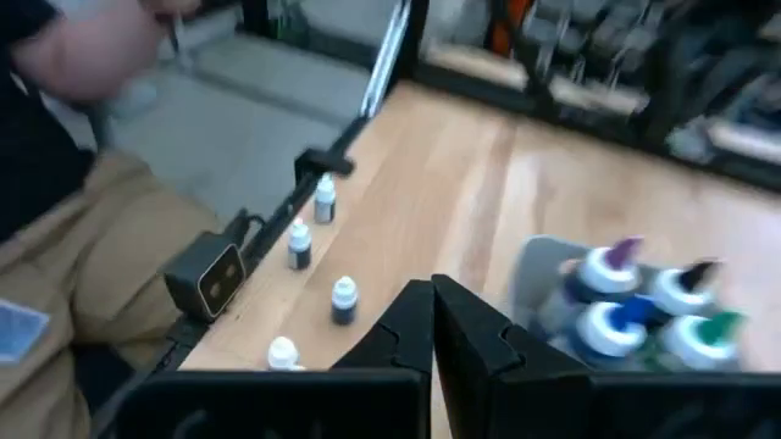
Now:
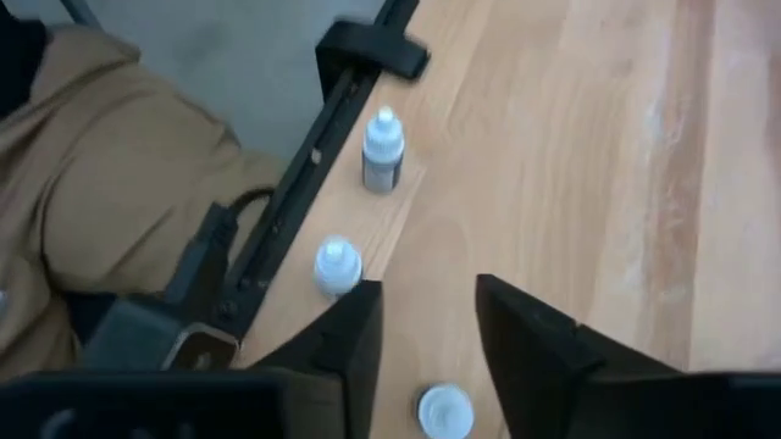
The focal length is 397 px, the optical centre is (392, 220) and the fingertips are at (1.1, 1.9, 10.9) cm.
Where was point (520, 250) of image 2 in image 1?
[397, 250]
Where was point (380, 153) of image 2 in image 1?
[323, 197]
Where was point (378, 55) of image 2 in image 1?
[329, 163]
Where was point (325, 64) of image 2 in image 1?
[298, 168]
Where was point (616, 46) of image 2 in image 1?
[456, 168]
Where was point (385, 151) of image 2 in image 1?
[326, 196]
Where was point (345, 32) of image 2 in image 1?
[312, 153]
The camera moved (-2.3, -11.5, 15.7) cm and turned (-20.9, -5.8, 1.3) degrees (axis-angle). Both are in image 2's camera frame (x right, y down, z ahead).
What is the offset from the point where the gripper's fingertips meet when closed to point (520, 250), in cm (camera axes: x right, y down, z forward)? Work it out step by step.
Match in image 1: (397, 250)
Lens distortion: small
With the camera's turn undone = (397, 250) rotated by (20.9, 5.8, -1.3) degrees = (438, 101)
Disparity in y = 101 - 250 = -149 px
Pixels from centre = 101 - 220 = -119 px
Depth = (focal length × move down - pixels from centre × move ahead) / disparity = (397 × (-11.5) - (-119) × 15.7) / (-149) = (-4565.5 - (-1868.3)) / (-149) = -2697.2 / (-149) = 18.1 cm
Right of the camera = (x - centre x) × depth / focal length = (520 - 392) × 18.1 / 397 = 5.8 cm
Down from the camera = (y - centre y) × depth / focal length = (250 - 220) × 18.1 / 397 = 1.4 cm
Offset = (right, down, depth) - fingertips = (5.8, 1.4, 18.1) - (1.1, 1.9, 10.9) = (4.7, -0.5, 7.2) cm
Is that point where the fingertips would close? no
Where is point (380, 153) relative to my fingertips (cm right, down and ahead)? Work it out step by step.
Match in image 1: (323, 197)
Lens distortion: small
With the camera's turn undone = (323, 197) rotated by (20.9, 5.8, -1.3) degrees = (358, 44)
Disparity in y = 44 - 153 = -109 px
Pixels from centre = 44 - 220 = -176 px
Depth = (focal length × move down - pixels from centre × move ahead) / disparity = (397 × (-11.5) - (-176) × 15.7) / (-109) = (-4565.5 - (-2763.2)) / (-109) = -1802.3 / (-109) = 16.5 cm
Right of the camera = (x - centre x) × depth / focal length = (380 - 392) × 16.5 / 397 = -0.5 cm
Down from the camera = (y - centre y) × depth / focal length = (153 - 220) × 16.5 / 397 = -2.8 cm
Offset = (right, down, depth) - fingertips = (-0.5, -2.8, 16.5) - (1.1, 1.9, 10.9) = (-1.6, -4.7, 5.6) cm
Is that point where the fingertips would close? no
